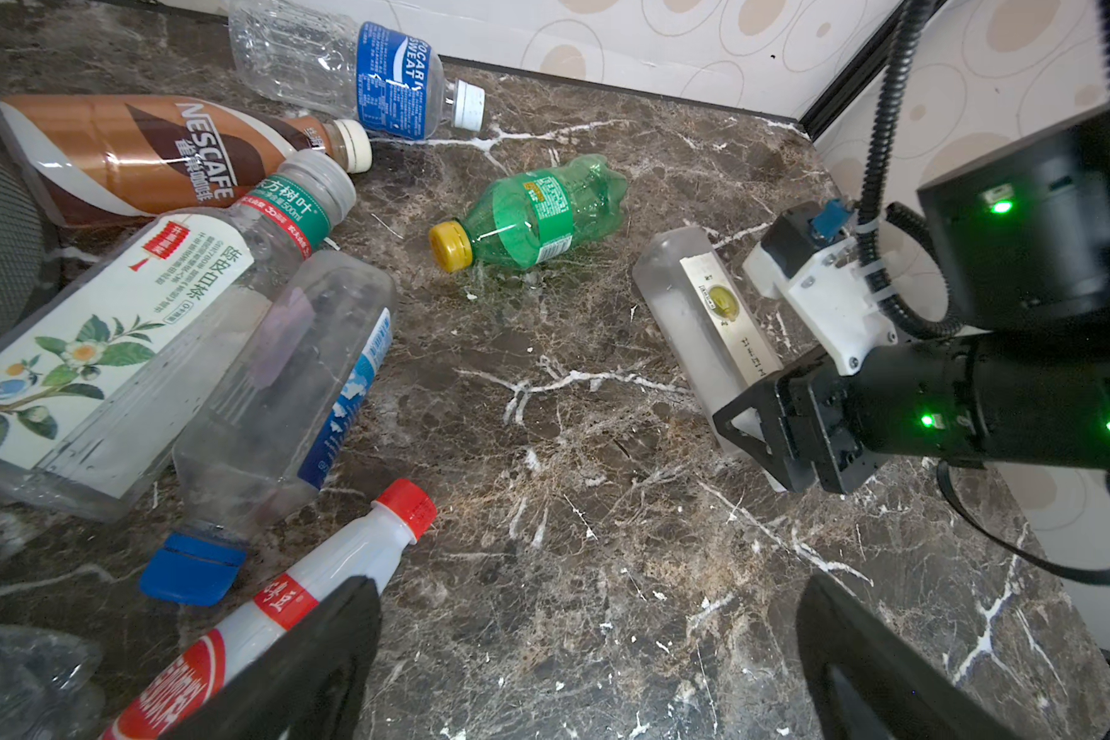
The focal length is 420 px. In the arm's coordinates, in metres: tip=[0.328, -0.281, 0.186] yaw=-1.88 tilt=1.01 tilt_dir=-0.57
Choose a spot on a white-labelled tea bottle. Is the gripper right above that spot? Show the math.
White-labelled tea bottle: pixel (117, 324)
Where the gripper would land: (463, 606)
Error right in the image ≈ -0.165 m
Error up in the image ≈ 0.099 m
Image right, in the arm's axes = (cos(yaw), sin(yaw)) = (cos(-1.88), sin(-1.88)) = (-0.304, -0.953)
Image up, in the arm's axes = (-sin(yaw), cos(yaw)) = (0.953, -0.304)
Move = error right × image right + error up × image up = -0.165 × (-0.304, -0.953) + 0.099 × (0.953, -0.304) = (0.145, 0.127) m
Target = tip + move = (0.328, -0.281) + (0.145, 0.127) = (0.473, -0.154) m
Length of the move = √(0.145² + 0.127²) = 0.193 m
Lined up (within 0.02 m)? 0.193 ≥ 0.02, so no
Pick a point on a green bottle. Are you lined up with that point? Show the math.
Green bottle: pixel (536, 212)
Where the gripper would land: (463, 606)
Error right in the image ≈ 0.011 m
Error up in the image ≈ 0.223 m
Image right, in the arm's axes = (cos(yaw), sin(yaw)) = (cos(-1.88), sin(-1.88)) = (-0.304, -0.953)
Image up, in the arm's axes = (-sin(yaw), cos(yaw)) = (0.953, -0.304)
Move = error right × image right + error up × image up = 0.011 × (-0.304, -0.953) + 0.223 × (0.953, -0.304) = (0.209, -0.078) m
Target = tip + move = (0.328, -0.281) + (0.209, -0.078) = (0.537, -0.359) m
Length of the move = √(0.209² + (-0.078)²) = 0.223 m
Lined up (within 0.02 m)? 0.223 ≥ 0.02, so no
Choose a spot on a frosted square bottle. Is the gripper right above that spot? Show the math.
Frosted square bottle: pixel (700, 312)
Where the gripper would land: (463, 606)
Error right in the image ≈ 0.149 m
Error up in the image ≈ 0.187 m
Image right, in the arm's axes = (cos(yaw), sin(yaw)) = (cos(-1.88), sin(-1.88)) = (-0.304, -0.953)
Image up, in the arm's axes = (-sin(yaw), cos(yaw)) = (0.953, -0.304)
Move = error right × image right + error up × image up = 0.149 × (-0.304, -0.953) + 0.187 × (0.953, -0.304) = (0.133, -0.199) m
Target = tip + move = (0.328, -0.281) + (0.133, -0.199) = (0.461, -0.480) m
Length of the move = √(0.133² + (-0.199)²) = 0.239 m
Lined up (within 0.02 m)? 0.239 ≥ 0.02, so no
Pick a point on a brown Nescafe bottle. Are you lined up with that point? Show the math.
Brown Nescafe bottle: pixel (150, 154)
Where the gripper would land: (463, 606)
Error right in the image ≈ -0.191 m
Error up in the image ≈ 0.192 m
Image right, in the arm's axes = (cos(yaw), sin(yaw)) = (cos(-1.88), sin(-1.88)) = (-0.304, -0.953)
Image up, in the arm's axes = (-sin(yaw), cos(yaw)) = (0.953, -0.304)
Move = error right × image right + error up × image up = -0.191 × (-0.304, -0.953) + 0.192 × (0.953, -0.304) = (0.241, 0.124) m
Target = tip + move = (0.328, -0.281) + (0.241, 0.124) = (0.569, -0.157) m
Length of the move = √(0.241² + 0.124²) = 0.271 m
Lined up (within 0.02 m)? 0.271 ≥ 0.02, so no
